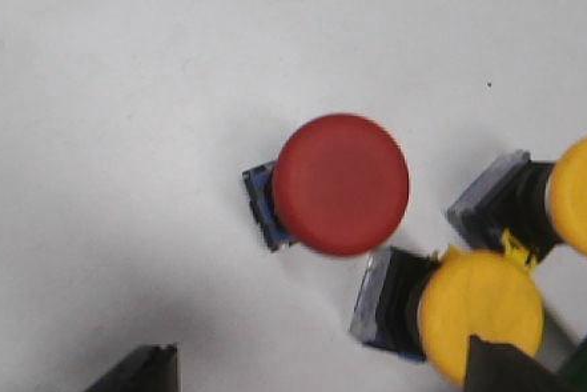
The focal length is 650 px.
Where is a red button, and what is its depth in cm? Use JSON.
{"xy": [341, 170], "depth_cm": 17.7}
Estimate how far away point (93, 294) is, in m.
0.232
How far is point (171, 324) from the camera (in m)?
0.238
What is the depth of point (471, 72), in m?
0.270
